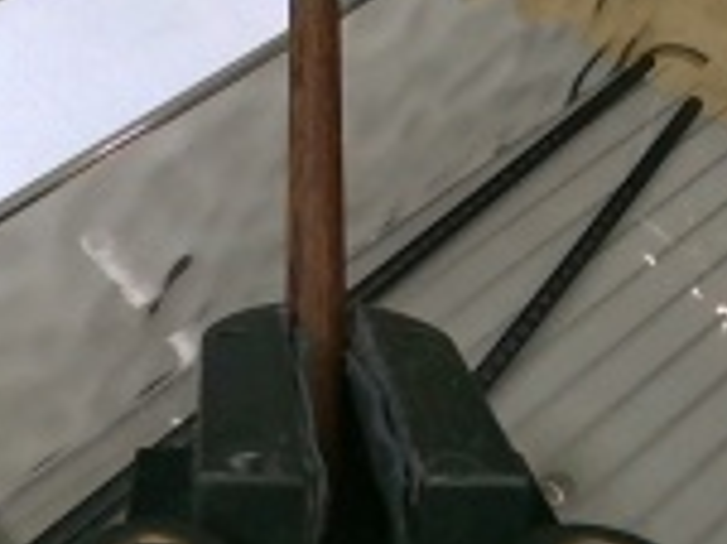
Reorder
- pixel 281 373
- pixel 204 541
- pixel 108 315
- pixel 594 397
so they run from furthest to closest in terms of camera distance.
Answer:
1. pixel 594 397
2. pixel 108 315
3. pixel 281 373
4. pixel 204 541

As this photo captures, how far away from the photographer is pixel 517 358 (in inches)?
9.53

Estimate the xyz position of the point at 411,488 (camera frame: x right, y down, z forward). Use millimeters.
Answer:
(3, 16, 76)

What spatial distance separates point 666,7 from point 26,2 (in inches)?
7.47

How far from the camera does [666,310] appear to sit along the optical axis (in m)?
0.250

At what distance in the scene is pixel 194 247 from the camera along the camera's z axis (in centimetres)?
21.7

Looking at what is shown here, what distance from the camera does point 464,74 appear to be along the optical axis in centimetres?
25.0

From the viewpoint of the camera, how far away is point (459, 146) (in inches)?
10.43

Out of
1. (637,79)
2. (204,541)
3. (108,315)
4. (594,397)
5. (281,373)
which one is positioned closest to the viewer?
(204,541)

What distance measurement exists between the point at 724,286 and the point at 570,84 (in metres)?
0.068

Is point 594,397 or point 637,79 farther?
point 637,79

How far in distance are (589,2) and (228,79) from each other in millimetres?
114

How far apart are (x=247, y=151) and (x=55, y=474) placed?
0.273ft

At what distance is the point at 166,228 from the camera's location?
0.207m

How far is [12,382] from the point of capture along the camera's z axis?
0.659 feet

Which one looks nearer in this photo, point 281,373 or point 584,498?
point 281,373

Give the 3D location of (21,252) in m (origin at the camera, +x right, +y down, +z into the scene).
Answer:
(-0.062, -0.004, 0.183)

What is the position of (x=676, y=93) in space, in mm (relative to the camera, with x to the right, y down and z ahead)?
(81, -47, 294)

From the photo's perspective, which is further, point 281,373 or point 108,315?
point 108,315

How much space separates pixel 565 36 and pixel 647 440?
0.340 ft

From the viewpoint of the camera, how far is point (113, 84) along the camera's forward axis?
0.302m

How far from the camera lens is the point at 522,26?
256 mm

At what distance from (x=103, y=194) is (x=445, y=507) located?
130 millimetres
